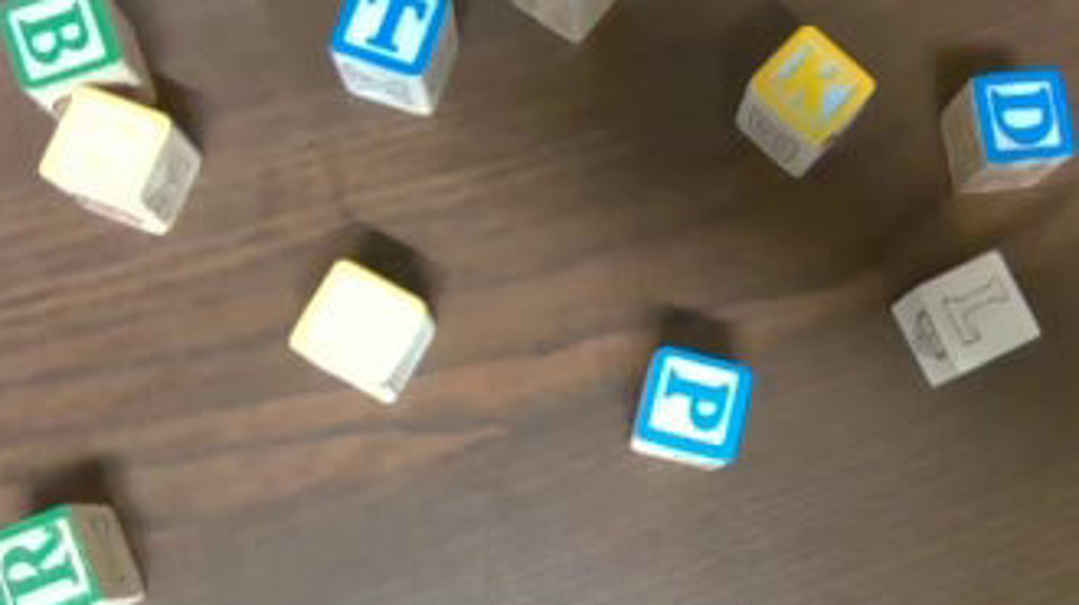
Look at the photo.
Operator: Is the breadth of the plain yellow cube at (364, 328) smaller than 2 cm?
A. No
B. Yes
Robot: A. No
